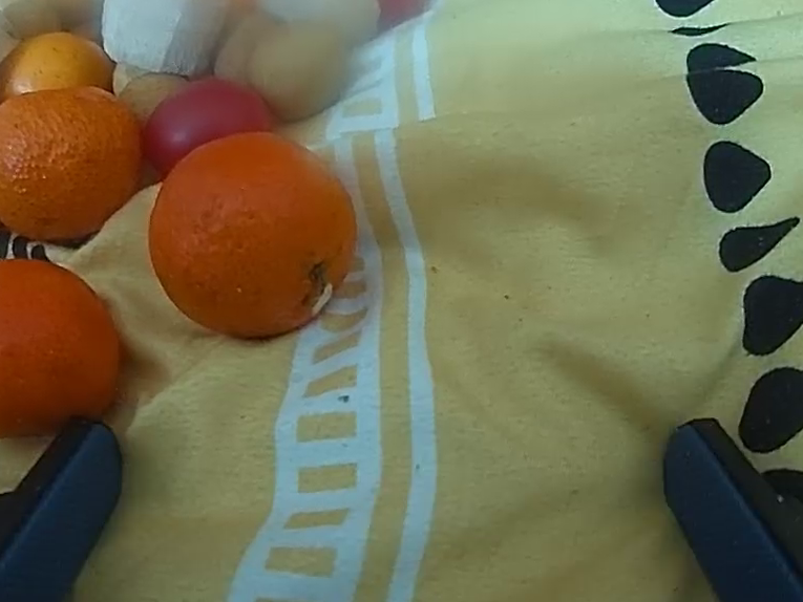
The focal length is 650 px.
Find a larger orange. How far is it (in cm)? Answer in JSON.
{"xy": [252, 235], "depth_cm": 10.6}
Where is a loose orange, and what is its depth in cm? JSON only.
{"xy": [24, 348], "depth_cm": 10.0}
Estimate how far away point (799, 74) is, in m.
0.125
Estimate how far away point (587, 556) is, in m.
0.080
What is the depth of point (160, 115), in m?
0.146
